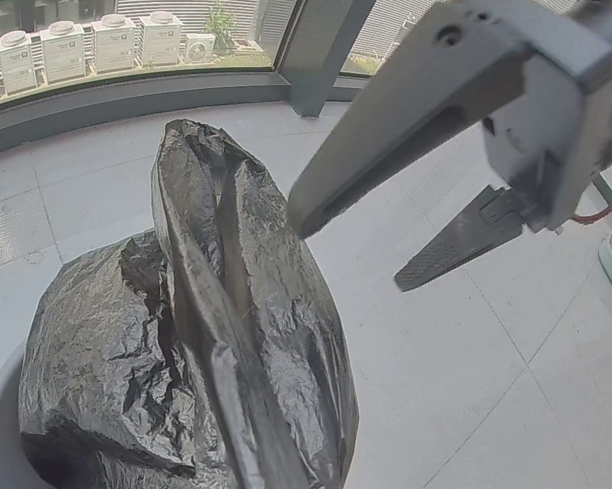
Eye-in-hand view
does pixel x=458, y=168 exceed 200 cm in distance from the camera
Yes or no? No
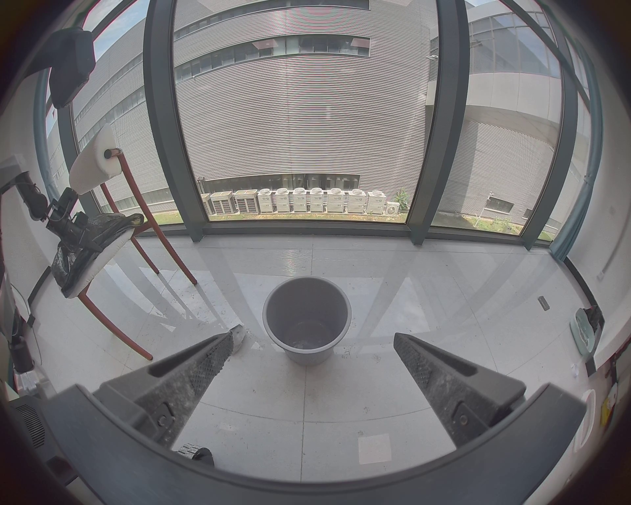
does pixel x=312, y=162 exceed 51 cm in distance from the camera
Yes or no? Yes
